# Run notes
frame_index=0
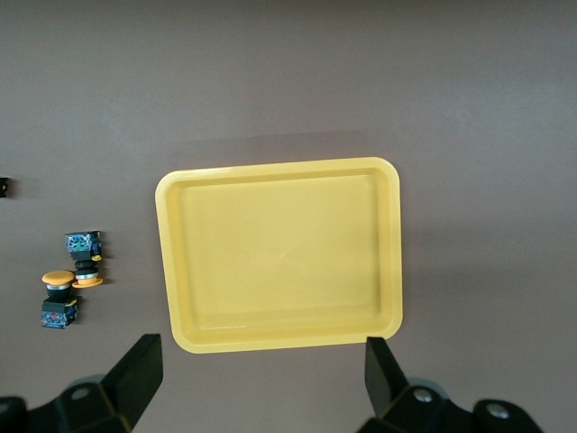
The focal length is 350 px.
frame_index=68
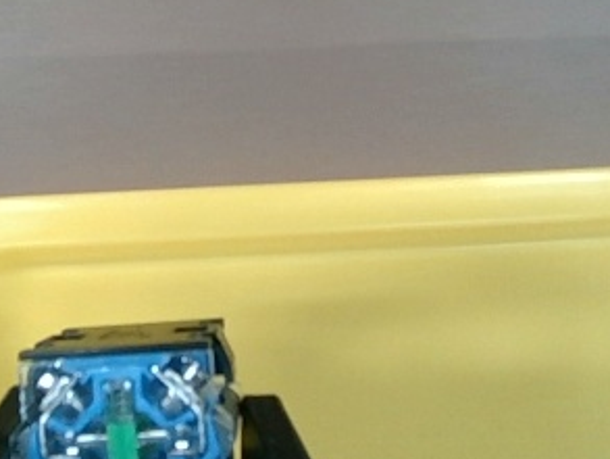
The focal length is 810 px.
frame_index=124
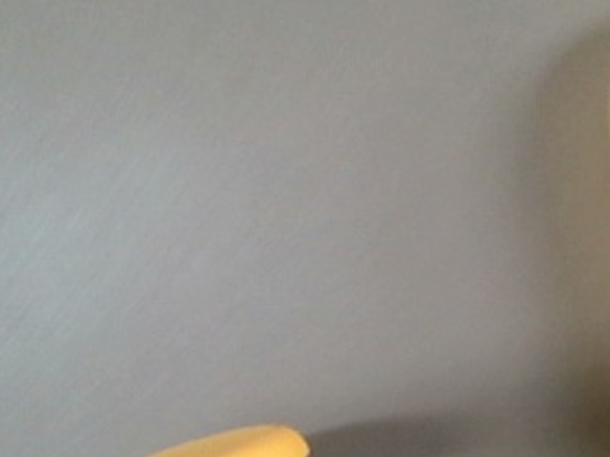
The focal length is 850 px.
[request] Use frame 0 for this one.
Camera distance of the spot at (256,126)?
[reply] 490 mm from the camera.
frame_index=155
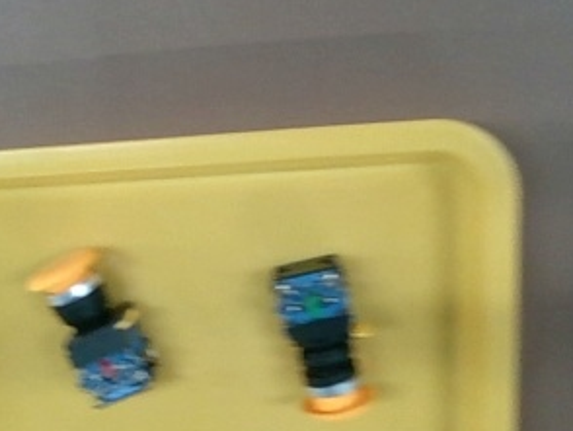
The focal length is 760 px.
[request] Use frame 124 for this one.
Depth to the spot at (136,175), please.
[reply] About 208 mm from the camera.
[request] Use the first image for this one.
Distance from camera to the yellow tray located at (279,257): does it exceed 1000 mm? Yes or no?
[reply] no
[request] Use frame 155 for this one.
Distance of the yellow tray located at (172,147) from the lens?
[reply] Close to 358 mm.
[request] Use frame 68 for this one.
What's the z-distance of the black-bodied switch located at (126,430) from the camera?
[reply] Its depth is about 119 mm.
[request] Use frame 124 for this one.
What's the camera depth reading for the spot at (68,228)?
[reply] Roughly 208 mm from the viewpoint.
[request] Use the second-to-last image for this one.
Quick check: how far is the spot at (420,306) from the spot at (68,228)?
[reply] About 87 mm.
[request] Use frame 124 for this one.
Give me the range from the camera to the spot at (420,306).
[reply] I'd say 198 mm.
